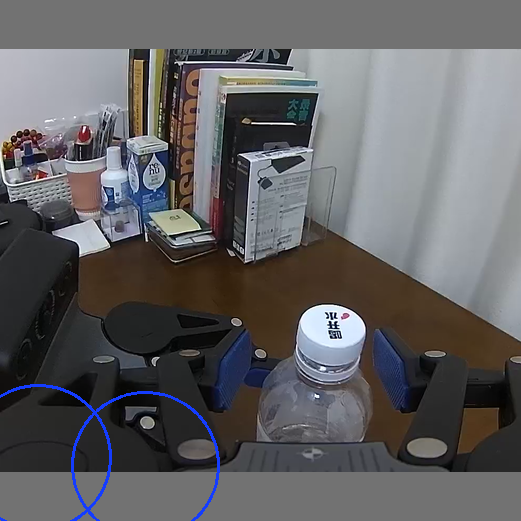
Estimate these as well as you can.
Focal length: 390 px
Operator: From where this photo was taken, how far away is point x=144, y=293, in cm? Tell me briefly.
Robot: Somewhere near 48.3 cm.
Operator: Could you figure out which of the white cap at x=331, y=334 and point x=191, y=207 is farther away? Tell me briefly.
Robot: Point x=191, y=207.
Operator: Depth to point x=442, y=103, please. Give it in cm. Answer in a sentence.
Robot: Point x=442, y=103 sits about 45.6 cm away.
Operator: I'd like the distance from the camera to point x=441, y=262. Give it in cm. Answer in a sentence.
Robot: It's 52.3 cm away.
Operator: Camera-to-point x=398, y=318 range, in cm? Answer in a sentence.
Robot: It's about 46.2 cm away.
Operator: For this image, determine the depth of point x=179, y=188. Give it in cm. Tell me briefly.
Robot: Around 59.5 cm.
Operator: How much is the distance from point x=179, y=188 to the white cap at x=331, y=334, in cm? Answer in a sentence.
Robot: It's about 47.9 cm.
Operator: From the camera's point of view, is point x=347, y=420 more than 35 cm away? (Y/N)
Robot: N.
